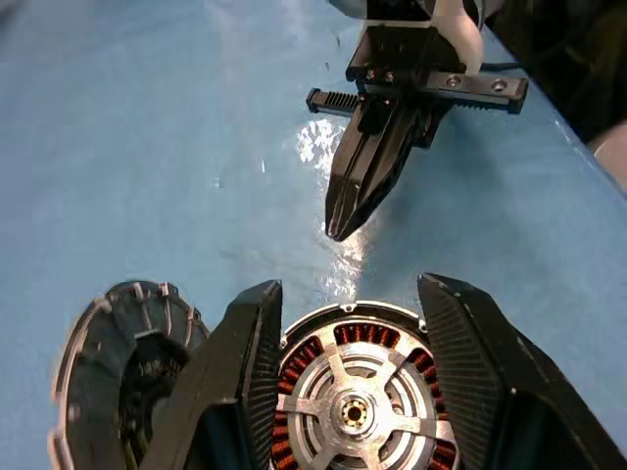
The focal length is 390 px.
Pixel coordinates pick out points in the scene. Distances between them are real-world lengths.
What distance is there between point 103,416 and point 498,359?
0.289ft

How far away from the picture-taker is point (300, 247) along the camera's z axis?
22.5cm

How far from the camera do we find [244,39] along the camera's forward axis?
0.357 m

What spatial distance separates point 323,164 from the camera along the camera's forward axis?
252 mm

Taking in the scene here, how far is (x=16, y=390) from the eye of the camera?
226 millimetres

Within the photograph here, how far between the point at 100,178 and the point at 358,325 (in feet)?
0.825

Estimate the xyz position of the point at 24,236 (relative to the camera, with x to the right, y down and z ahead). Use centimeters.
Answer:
(-22.3, -0.1, 29.6)

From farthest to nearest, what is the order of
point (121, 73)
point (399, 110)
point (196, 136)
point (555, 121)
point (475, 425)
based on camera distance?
point (121, 73) → point (196, 136) → point (555, 121) → point (399, 110) → point (475, 425)

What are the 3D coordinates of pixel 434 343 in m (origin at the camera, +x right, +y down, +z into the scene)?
(0.030, 0.027, 0.098)

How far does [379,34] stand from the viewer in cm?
17.9

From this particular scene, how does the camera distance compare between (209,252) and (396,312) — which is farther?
(209,252)

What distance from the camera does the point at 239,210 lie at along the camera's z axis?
0.248m

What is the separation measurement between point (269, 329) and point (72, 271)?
0.762ft

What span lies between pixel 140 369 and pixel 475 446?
0.288ft

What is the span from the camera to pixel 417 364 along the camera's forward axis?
0.151 m

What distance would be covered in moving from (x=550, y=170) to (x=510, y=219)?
0.040 meters

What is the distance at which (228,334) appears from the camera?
0.251 ft

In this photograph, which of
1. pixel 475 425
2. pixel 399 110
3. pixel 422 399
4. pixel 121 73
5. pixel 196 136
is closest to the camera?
pixel 475 425

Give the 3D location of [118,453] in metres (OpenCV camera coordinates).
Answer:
(-0.046, 0.051, 0.090)

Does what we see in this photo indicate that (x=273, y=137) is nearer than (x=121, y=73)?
Yes

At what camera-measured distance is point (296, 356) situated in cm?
16.5

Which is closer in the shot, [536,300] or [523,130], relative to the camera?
[536,300]
